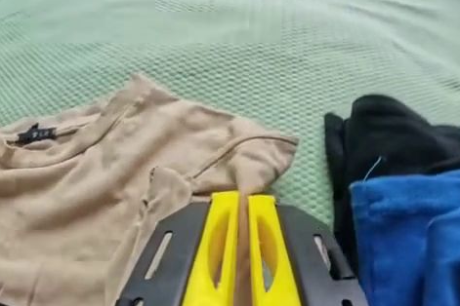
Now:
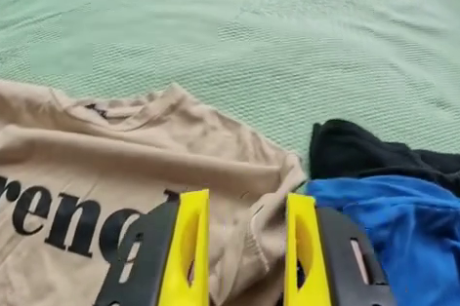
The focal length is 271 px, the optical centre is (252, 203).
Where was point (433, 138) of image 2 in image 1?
[456, 124]
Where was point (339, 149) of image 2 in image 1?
[386, 136]
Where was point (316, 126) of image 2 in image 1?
[329, 116]
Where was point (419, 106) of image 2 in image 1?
[434, 89]
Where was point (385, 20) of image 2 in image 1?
[377, 2]
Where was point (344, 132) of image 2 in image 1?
[388, 111]
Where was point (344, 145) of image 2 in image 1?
[392, 130]
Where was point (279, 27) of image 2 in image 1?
[265, 9]
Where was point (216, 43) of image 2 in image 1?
[190, 28]
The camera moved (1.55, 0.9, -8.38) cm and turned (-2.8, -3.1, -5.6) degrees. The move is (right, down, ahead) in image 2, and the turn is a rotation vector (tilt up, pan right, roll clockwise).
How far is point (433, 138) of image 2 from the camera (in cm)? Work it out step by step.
In image 1: (456, 124)
Lens distortion: too large to triangulate
Depth ≈ 34.5 cm
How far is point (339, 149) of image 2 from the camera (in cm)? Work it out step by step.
In image 1: (386, 136)
Lens distortion: too large to triangulate
Depth ≈ 22.7 cm
